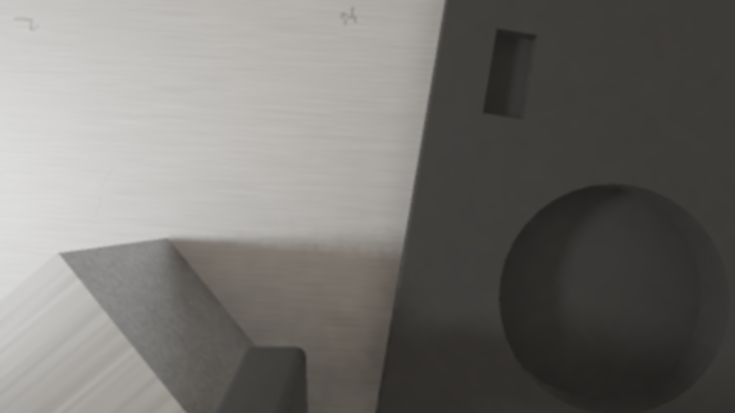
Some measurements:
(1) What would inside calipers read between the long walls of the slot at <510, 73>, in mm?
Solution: 9
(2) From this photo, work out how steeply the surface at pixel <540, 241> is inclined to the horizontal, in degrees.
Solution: 0
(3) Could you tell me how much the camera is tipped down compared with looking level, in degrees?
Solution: 87
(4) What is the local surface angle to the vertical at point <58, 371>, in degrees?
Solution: 90
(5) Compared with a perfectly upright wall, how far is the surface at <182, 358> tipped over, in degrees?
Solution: 0
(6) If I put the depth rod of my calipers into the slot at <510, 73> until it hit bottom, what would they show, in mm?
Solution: 4
